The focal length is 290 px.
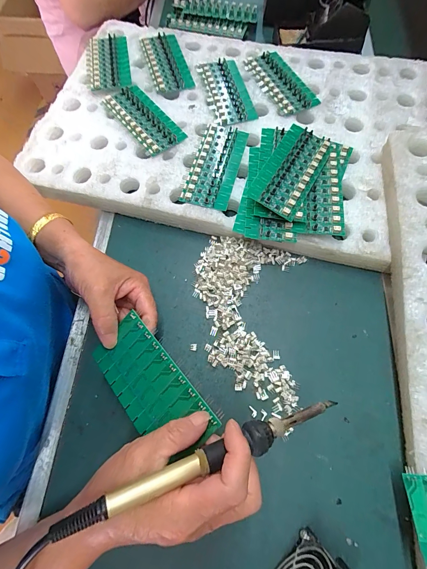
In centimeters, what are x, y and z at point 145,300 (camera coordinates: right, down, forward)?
(-7.1, 1.7, 29.9)

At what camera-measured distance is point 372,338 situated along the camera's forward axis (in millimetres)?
342

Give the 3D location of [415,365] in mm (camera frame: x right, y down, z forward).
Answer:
(202, 81, 287)

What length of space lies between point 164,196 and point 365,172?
0.27 metres

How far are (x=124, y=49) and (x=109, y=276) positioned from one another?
17.41 inches

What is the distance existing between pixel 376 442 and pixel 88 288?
333 millimetres

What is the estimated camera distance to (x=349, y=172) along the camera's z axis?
389 millimetres

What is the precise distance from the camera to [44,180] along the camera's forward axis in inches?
15.36

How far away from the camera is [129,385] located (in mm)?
269

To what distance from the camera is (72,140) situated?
1.377 ft

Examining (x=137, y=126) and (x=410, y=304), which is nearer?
(x=410, y=304)

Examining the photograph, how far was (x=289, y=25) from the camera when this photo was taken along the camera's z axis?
0.54 meters

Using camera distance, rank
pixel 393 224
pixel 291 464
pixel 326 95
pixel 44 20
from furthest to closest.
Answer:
pixel 44 20
pixel 326 95
pixel 393 224
pixel 291 464

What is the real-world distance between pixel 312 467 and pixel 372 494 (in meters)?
0.06

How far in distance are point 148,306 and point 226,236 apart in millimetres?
150

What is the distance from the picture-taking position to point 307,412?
9.06 inches

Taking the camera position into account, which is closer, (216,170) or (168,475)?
(168,475)

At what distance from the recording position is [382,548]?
0.883 ft

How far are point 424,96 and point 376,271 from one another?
296 mm

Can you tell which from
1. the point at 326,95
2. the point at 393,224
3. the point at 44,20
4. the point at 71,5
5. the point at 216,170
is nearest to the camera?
the point at 393,224

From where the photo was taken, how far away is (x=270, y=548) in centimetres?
26.5

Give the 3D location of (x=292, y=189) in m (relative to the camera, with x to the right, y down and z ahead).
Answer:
(0.095, -0.113, 0.345)

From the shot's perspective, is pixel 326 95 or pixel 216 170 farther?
pixel 326 95
